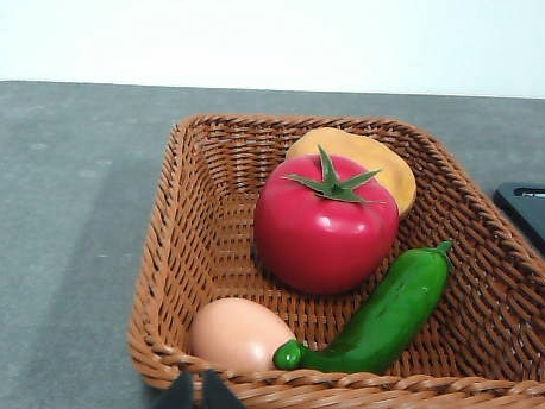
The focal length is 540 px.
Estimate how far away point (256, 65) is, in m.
0.708
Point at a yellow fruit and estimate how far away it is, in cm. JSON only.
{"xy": [364, 150], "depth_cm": 37.0}
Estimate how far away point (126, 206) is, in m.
0.440
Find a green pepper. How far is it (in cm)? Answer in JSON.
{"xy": [383, 327], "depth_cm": 27.0}
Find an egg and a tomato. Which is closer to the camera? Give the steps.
Egg: at (235, 333), depth ≈ 24.5 cm
Tomato: at (323, 244), depth ≈ 28.6 cm
Compare the depths: 24.5 < 28.6
Answer: egg
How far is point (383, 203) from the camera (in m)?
0.297
